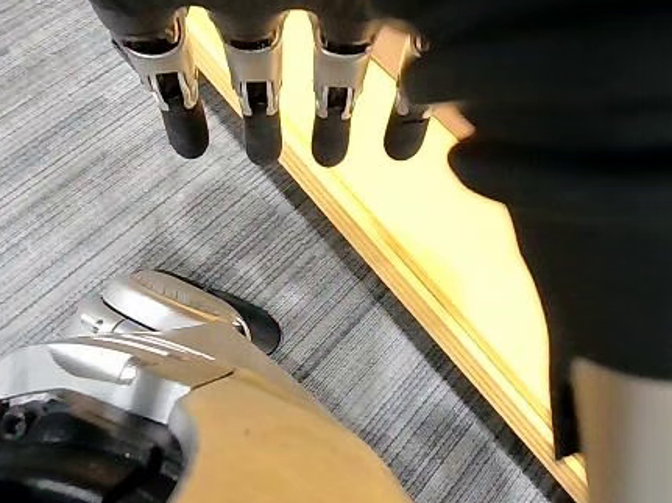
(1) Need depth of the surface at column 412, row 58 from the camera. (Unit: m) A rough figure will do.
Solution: 0.08m.
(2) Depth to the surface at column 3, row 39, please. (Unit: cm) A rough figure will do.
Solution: 55cm.
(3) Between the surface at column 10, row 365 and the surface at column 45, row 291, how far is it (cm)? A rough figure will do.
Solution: 41cm.
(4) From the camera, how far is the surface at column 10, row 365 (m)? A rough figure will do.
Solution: 0.17m.
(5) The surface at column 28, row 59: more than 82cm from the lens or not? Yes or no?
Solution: No.
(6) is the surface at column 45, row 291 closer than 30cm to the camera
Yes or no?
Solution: No.
